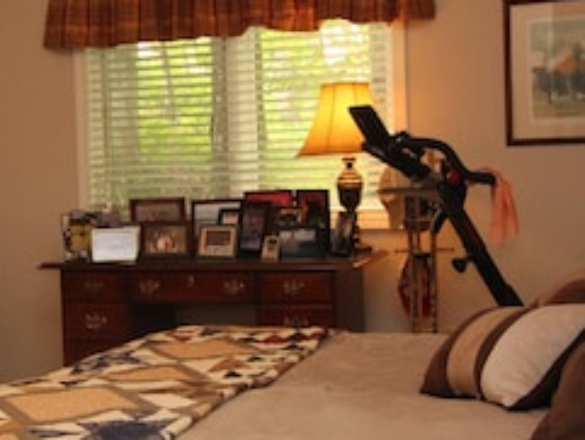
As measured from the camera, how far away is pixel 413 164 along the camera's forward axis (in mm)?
4247

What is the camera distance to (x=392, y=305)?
491 cm

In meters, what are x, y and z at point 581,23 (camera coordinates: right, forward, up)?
(1.16, 4.70, 0.81)

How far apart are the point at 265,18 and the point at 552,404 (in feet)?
10.3

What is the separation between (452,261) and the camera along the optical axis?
4.51 m

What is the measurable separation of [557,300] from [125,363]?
3.54ft

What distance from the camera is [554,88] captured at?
4.74m

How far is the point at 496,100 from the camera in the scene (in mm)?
4800

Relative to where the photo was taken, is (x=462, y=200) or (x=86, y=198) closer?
(x=462, y=200)

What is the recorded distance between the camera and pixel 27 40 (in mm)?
5246

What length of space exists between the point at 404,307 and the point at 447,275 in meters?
0.24

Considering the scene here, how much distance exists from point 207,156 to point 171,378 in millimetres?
2658

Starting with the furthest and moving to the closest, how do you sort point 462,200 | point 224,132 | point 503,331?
point 224,132, point 462,200, point 503,331

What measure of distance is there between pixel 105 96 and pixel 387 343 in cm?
256

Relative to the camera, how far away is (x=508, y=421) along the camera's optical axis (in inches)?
85.1

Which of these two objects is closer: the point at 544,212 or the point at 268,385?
the point at 268,385

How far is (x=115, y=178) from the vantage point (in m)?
5.25

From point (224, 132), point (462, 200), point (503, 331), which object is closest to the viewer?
point (503, 331)

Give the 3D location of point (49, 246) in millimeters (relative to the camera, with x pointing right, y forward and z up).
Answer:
(-1213, 5278, -134)

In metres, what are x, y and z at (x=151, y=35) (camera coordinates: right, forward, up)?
(-0.66, 5.00, 0.87)

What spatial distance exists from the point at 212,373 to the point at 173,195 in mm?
2603

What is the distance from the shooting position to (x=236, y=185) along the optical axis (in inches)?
202

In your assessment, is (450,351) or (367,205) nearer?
(450,351)
